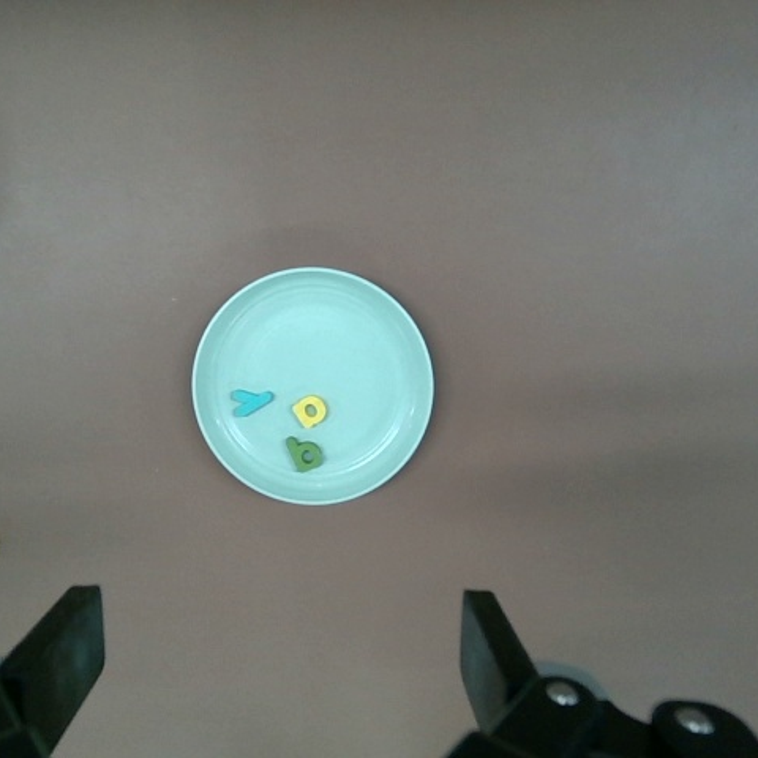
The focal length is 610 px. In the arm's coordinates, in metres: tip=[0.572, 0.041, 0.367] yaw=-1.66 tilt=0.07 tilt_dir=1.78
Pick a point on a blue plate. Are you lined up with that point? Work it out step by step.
Blue plate: at (303, 332)
Spot straight below the gripper: (337, 393)
Offset right in the image: about -0.028 m
Offset up in the image: about 0.053 m
Image right, in the arm's axes = (cos(yaw), sin(yaw)) = (cos(-1.66), sin(-1.66)) = (-0.089, -0.996)
Image up, in the arm's axes = (-sin(yaw), cos(yaw)) = (0.996, -0.089)
Move = offset right * image right + offset up * image up = -0.028 * (-0.089, -0.996) + 0.053 * (0.996, -0.089) = (0.055, 0.023) m
Goal = tip + move = (0.572, 0.041) + (0.055, 0.023) = (0.627, 0.064) m
Length of the move = sqrt(0.055^2 + 0.023^2) = 0.060 m
Lined up (within 0.02 m)? 0.060 >= 0.02, so no
